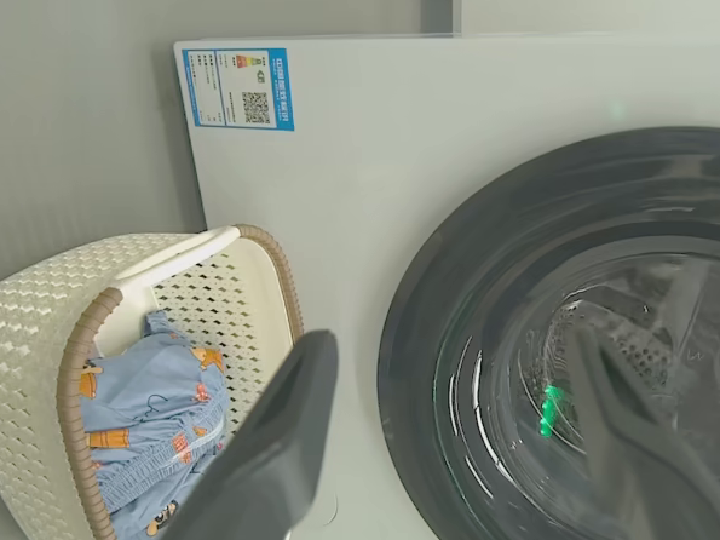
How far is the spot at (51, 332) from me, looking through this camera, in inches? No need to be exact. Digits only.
15
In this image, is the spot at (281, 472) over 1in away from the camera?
yes
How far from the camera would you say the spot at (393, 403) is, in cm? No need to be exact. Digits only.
54
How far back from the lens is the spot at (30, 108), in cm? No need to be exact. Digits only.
45
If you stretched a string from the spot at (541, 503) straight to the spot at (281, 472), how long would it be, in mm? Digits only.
528
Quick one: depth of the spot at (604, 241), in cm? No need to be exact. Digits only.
44
